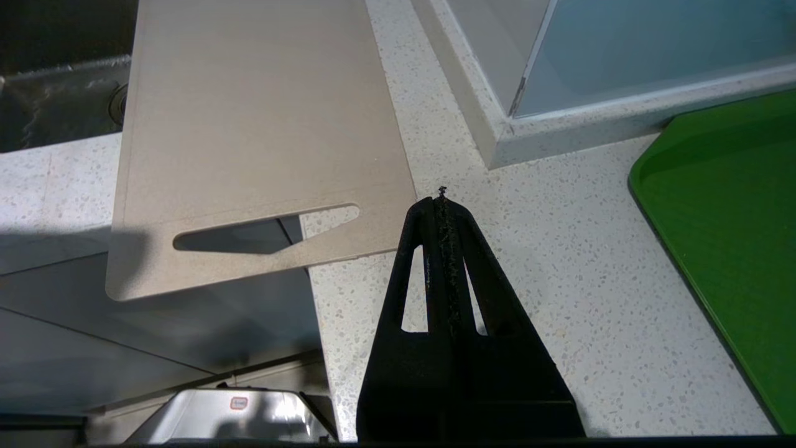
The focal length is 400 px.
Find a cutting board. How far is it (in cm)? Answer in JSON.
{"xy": [261, 137], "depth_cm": 35.4}
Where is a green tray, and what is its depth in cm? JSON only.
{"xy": [714, 172], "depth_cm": 33.5}
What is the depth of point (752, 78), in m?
0.33
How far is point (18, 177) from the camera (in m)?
0.34
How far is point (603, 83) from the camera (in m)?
0.30
